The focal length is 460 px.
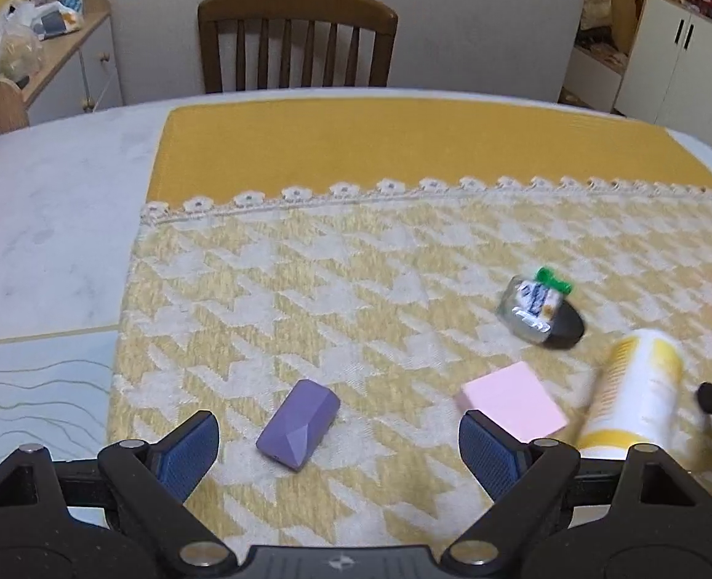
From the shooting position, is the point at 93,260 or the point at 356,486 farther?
the point at 93,260

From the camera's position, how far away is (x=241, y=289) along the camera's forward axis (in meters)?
0.254

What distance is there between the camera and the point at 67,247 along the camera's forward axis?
27.2 centimetres

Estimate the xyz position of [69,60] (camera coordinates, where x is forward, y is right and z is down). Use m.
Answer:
(0.549, -0.440, -0.363)

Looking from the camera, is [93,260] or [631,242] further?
[631,242]

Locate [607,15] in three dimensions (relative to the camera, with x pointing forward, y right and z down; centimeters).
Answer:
(235.2, 170.1, -184.9)

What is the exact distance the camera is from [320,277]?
0.877ft

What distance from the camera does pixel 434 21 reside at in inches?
41.04

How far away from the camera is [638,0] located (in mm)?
1915

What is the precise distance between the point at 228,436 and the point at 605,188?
388 millimetres

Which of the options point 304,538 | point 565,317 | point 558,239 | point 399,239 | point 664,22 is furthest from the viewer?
point 664,22

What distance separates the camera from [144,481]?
0.078 metres

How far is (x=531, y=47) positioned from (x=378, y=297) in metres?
1.256

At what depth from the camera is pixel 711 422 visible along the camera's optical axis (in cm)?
21.5

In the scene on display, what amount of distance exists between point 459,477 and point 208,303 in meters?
0.159

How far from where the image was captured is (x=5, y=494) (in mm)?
65

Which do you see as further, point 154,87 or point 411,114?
point 154,87

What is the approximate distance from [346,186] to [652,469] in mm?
288

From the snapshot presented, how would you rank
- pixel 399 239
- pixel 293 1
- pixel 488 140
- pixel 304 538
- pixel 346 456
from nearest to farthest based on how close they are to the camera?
pixel 304 538
pixel 346 456
pixel 399 239
pixel 488 140
pixel 293 1

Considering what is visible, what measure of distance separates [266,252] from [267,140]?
14.6 cm

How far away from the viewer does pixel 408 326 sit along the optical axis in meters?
0.247

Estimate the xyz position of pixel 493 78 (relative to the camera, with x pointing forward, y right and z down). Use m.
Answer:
(1.208, 0.404, -0.618)

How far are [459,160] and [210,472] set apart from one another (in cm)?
31.6
